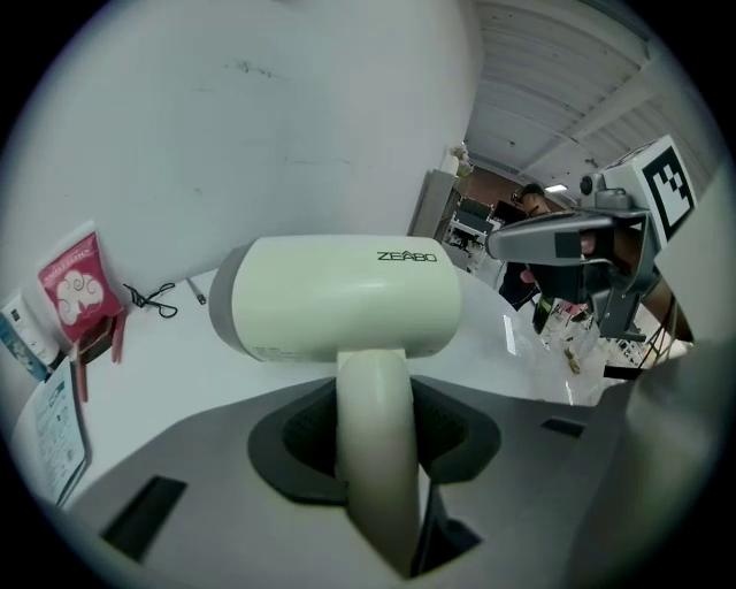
Which one is farther, camera-wise: the spot at (350, 186) or the spot at (408, 306)? -> The spot at (350, 186)
Point to the hair dryer, then give the depth in cm. Write 'None' for anything that's not in the picture. -> (339, 296), 7.1 centimeters
